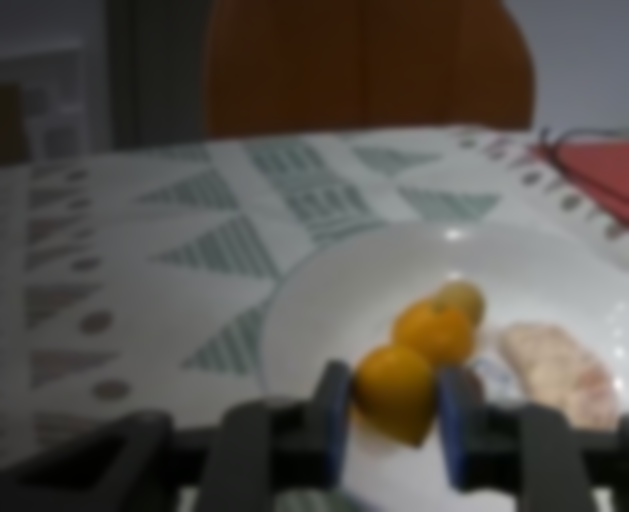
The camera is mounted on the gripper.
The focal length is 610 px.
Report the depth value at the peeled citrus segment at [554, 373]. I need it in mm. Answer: The range from the camera to the peeled citrus segment at [554, 373] is 259 millimetres.
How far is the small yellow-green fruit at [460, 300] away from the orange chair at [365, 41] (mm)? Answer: Measured point to point, the small yellow-green fruit at [460, 300] and the orange chair at [365, 41] are 578 millimetres apart.
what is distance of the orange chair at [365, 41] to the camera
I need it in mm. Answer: The orange chair at [365, 41] is at a depth of 777 millimetres.
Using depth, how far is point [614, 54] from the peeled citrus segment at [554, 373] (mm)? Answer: Point [614, 54] and the peeled citrus segment at [554, 373] sit about 951 millimetres from each other.
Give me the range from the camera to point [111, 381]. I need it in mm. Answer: The scene depth at point [111, 381] is 271 millimetres.
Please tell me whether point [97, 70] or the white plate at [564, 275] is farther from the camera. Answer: Between point [97, 70] and the white plate at [564, 275], the more distant from the lens is point [97, 70].
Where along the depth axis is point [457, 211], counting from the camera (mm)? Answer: The image puts point [457, 211] at a depth of 417 millimetres.
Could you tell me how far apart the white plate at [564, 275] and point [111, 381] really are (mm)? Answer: The actual distance between the white plate at [564, 275] and point [111, 381] is close to 242 millimetres.
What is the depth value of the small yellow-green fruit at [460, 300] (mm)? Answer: The small yellow-green fruit at [460, 300] appears at a camera distance of 289 millimetres.
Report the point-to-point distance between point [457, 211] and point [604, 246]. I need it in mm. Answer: Point [604, 246] lies at a distance from point [457, 211] of about 106 millimetres.
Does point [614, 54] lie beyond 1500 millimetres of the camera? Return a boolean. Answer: false
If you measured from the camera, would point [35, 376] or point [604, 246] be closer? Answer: Of the two, point [35, 376] and point [604, 246], the one nearest the camera is point [35, 376].
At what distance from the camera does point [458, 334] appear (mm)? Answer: The z-distance from the camera to point [458, 334] is 265 millimetres.
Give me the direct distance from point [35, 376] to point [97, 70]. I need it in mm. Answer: In the real scene, point [35, 376] and point [97, 70] are separated by 1465 millimetres, point to point.
